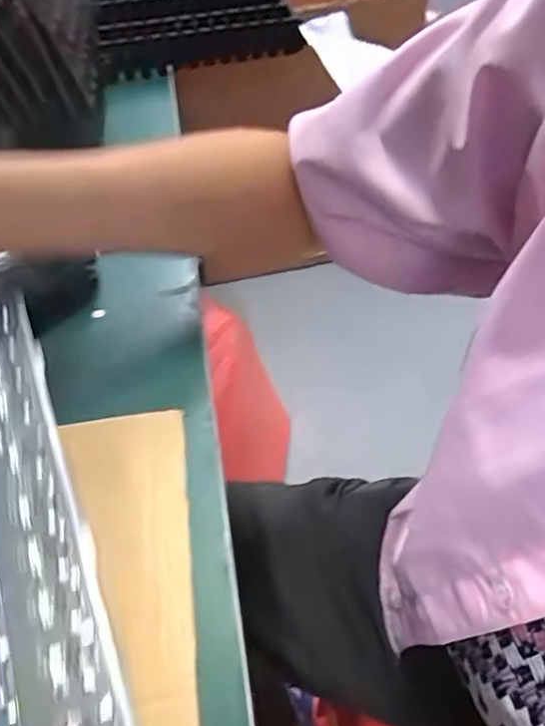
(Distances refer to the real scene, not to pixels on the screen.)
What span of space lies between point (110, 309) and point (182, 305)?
4.4 cm

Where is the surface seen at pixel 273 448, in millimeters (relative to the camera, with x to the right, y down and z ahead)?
(3, 139, 1004)

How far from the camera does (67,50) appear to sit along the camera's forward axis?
50.5cm

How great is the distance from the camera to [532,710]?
0.236 metres

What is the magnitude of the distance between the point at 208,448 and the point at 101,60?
1.336 feet

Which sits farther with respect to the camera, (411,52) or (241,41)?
(241,41)

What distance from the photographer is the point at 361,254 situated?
1.155ft

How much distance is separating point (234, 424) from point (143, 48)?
0.554 metres

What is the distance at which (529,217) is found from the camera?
256 mm

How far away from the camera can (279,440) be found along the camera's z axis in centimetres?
100.4

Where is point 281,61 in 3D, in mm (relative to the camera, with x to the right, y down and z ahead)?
(9, -278, 581)

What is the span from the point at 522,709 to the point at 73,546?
187 millimetres

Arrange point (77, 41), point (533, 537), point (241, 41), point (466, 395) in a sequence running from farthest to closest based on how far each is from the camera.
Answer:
point (241, 41) → point (77, 41) → point (466, 395) → point (533, 537)

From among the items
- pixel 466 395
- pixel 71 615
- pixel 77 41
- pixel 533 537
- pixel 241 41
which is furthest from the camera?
pixel 241 41

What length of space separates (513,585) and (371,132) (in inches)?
8.07

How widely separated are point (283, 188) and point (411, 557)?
0.682 ft

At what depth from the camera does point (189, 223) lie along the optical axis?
0.338m

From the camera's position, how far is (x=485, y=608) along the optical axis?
0.836ft

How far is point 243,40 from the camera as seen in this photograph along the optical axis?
1.863 feet

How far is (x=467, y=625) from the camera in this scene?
26.7 cm

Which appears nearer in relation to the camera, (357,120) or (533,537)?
(533,537)

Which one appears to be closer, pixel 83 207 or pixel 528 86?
pixel 528 86

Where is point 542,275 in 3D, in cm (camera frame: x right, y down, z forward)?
(9.5, -3.1, 21.7)
